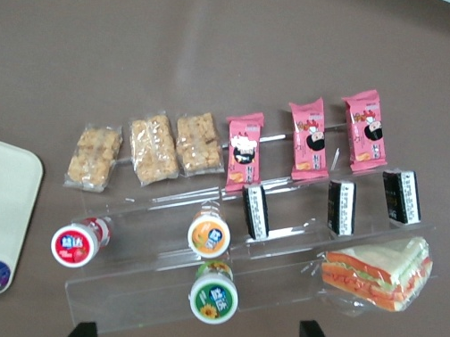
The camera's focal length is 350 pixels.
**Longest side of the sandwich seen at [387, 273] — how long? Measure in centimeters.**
It's about 12.5 centimeters long.

